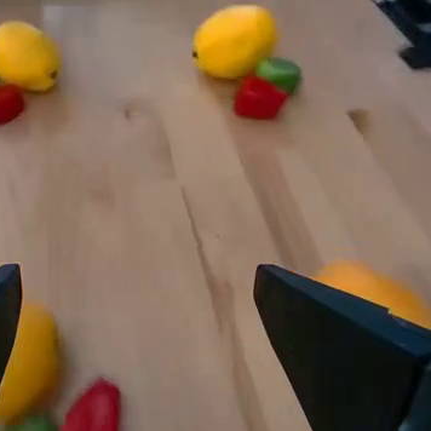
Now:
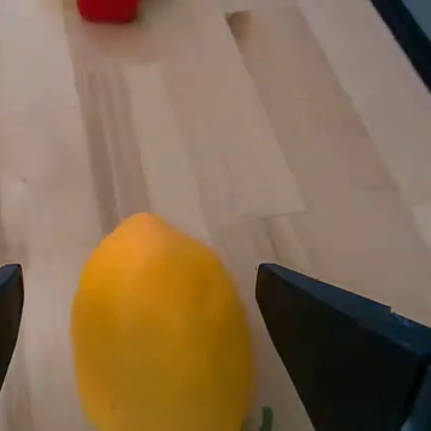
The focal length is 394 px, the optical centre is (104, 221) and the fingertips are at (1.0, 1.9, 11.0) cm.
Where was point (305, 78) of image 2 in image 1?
[422, 159]
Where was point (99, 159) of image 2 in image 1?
[272, 222]
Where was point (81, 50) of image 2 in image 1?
[240, 139]
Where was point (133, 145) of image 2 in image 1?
[296, 212]
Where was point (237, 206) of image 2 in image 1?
[387, 259]
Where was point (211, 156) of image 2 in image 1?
[358, 220]
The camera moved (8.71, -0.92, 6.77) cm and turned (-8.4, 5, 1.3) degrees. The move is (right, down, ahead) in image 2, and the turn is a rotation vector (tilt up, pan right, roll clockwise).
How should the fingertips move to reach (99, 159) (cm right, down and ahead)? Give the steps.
Same point in image 1: (272, 222)
Lens distortion: small
With the camera's turn undone = (272, 222) rotated by (8.4, -5, -1.3) degrees = (234, 161)
Parallax in x = 234 - 99 = 135 px
Pixels from centre = 234 - 104 = 130 px
Depth = (focal length * move right - pixels from centre * move ahead) / parallax = (394 * 8.71 - 130 * 6.77) / 135 = (3431.74 - 880.1) / 135 = 2551.64 / 135 = 18.9 cm
Right of the camera = (x - centre x) * depth / focal length = (99 - 104) * 18.9 / 394 = -0.2 cm
Down from the camera = (y - centre y) * depth / focal length = (159 - 221) * 18.9 / 394 = -3.0 cm
Offset = (right, down, depth) - fingertips = (-0.2, -3.0, 18.9) - (1.0, 1.9, 11.0) = (-1.2, -4.9, 7.9) cm
Is that point where the fingertips would close? no
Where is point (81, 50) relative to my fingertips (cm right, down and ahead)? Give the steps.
Same point in image 1: (240, 139)
Lens distortion: small
With the camera's turn undone = (240, 139) rotated by (8.4, -5, -1.3) degrees = (205, 77)
Parallax in x = 205 - 81 = 124 px
Pixels from centre = 205 - 104 = 101 px
Depth = (focal length * move right - pixels from centre * move ahead) / parallax = (394 * 8.71 - 101 * 6.77) / 124 = (3431.74 - 683.77) / 124 = 2747.97 / 124 = 22.2 cm
Right of the camera = (x - centre x) * depth / focal length = (81 - 104) * 22.2 / 394 = -1.3 cm
Down from the camera = (y - centre y) * depth / focal length = (50 - 221) * 22.2 / 394 = -9.6 cm
Offset = (right, down, depth) - fingertips = (-1.3, -9.6, 22.2) - (1.0, 1.9, 11.0) = (-2.3, -11.5, 11.2) cm
Is that point where the fingertips would close? no
